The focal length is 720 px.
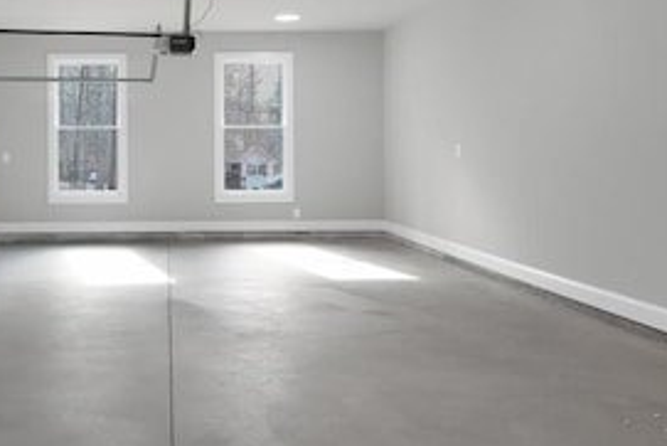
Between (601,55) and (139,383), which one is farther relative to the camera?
(601,55)

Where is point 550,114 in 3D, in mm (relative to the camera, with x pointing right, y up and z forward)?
(1625, 875, 6150)

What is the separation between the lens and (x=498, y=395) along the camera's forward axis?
3765 mm

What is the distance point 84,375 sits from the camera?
11.9 ft

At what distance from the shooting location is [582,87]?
5.71m

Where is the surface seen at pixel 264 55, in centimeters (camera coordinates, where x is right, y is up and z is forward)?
(-98, 233, 987)

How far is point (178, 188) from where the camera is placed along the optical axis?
31.8 ft

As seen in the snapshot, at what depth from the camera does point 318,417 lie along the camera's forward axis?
3.27 metres

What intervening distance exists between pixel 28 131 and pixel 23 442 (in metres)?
7.19

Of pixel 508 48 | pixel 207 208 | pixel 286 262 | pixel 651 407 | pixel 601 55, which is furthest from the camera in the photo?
pixel 207 208

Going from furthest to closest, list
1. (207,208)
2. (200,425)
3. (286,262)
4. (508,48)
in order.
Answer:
(207,208) > (286,262) > (508,48) > (200,425)

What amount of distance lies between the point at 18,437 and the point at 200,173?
7172mm

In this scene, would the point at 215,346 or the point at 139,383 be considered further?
the point at 215,346

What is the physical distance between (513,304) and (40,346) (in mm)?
3625

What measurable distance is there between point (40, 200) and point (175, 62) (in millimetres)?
2661

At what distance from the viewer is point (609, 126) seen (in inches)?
213

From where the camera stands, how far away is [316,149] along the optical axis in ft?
33.2

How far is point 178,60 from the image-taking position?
952 centimetres

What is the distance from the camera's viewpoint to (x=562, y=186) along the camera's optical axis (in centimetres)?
602

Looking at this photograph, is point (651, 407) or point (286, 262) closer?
point (651, 407)

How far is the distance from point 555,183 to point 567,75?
84 centimetres

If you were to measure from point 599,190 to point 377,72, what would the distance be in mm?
5142

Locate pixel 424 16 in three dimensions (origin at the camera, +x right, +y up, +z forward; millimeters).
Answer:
(996, 2438, 8711)
